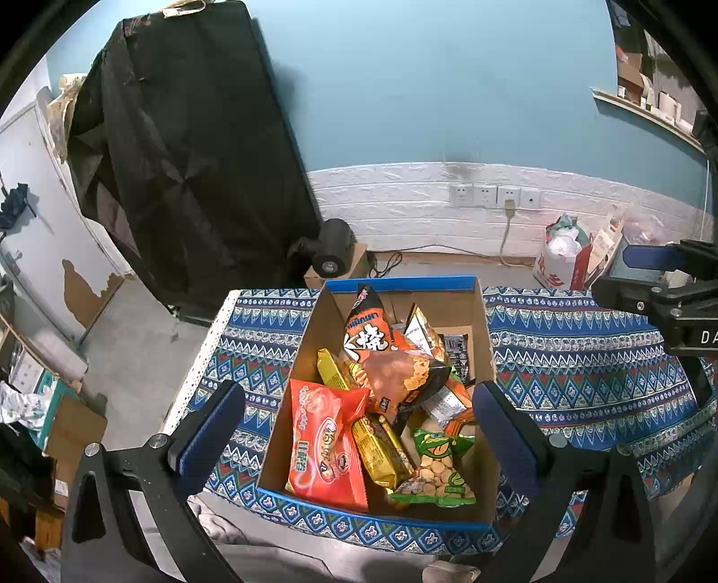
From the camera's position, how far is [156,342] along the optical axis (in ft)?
3.738

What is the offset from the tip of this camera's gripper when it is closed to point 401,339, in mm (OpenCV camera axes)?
(51, 8, 180)

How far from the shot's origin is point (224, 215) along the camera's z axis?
0.602 metres

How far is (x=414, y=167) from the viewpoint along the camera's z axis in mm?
823

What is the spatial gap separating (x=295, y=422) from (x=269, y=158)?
0.743 metres

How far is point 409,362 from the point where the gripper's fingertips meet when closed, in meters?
0.131

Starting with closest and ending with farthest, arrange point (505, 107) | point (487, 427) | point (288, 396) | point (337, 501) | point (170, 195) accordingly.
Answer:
point (487, 427), point (337, 501), point (288, 396), point (170, 195), point (505, 107)

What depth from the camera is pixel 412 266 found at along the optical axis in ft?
3.575

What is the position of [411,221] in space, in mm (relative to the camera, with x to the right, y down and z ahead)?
(201, -302, 985)

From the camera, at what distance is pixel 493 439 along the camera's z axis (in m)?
0.082

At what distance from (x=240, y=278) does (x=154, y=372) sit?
32.01 inches

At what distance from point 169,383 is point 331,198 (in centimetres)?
104.0

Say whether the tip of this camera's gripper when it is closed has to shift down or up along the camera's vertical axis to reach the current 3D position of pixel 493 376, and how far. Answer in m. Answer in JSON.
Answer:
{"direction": "down", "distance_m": 0.040}

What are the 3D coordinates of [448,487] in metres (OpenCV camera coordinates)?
(0.087, 0.177, 0.209)

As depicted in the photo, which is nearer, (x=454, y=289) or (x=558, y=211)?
(x=454, y=289)

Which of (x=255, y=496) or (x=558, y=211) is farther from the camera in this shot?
(x=558, y=211)

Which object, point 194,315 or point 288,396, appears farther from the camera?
point 194,315

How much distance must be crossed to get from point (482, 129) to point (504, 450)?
88.6 centimetres

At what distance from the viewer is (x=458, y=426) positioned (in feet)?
0.983

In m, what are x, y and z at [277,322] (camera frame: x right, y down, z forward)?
(-0.158, 0.039, 0.528)

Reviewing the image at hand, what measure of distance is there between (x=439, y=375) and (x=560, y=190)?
89.4cm

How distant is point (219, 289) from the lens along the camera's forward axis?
73.6 centimetres

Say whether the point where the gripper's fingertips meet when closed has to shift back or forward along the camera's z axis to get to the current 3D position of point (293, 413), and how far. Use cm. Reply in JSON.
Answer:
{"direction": "forward", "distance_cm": 14.4}

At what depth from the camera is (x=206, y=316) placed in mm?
1079

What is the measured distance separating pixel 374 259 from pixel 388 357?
916mm

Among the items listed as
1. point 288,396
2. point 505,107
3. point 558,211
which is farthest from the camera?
point 558,211

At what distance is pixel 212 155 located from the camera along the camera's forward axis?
0.521 m
